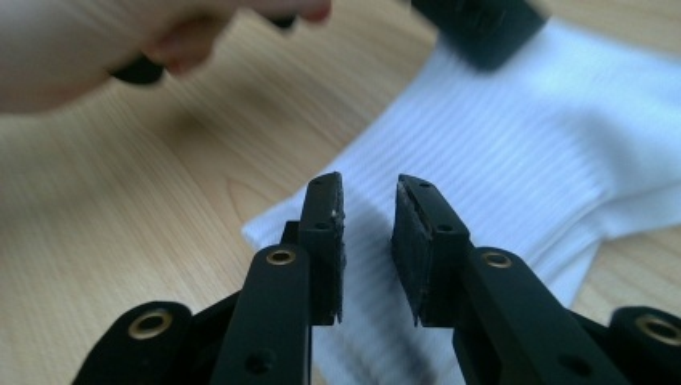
(1) Is the spot at pixel (675, 143) or the spot at pixel (20, 164) the nearer one? Tell me briefly.
Solution: The closer one is the spot at pixel (675, 143).
(2) Depth of the ribbed cuff @ (514, 137) from the viewer? Tell me briefly.
Solution: 10.4 cm.
(3) Report the depth value at the spot at pixel (183, 222). Tell me briefly.
Solution: Approximately 15.0 cm.
(4) How much is the distance from the spot at pixel (391, 356) to the ribbed cuff @ (514, 137)? Tell me briefly.
Solution: 7.2 cm or so.
(5) How far is the spot at pixel (183, 222) to the spot at pixel (587, 206)? Tell me briefly.
Solution: ~14.6 cm
(6) Which one is farther, camera-wise: the spot at pixel (391, 356) or the spot at pixel (21, 151)? Tell me briefly.
Solution: The spot at pixel (21, 151) is deeper.
(7) Can you tell how far the spot at pixel (530, 206) is from the camera? Tell me briefly.
Solution: The camera is 9.8 cm from the spot at pixel (530, 206).
(8) What distance is there between the spot at pixel (675, 143) and the spot at pixel (21, 151)? Tell me briefly.
Solution: They're about 27.2 cm apart.
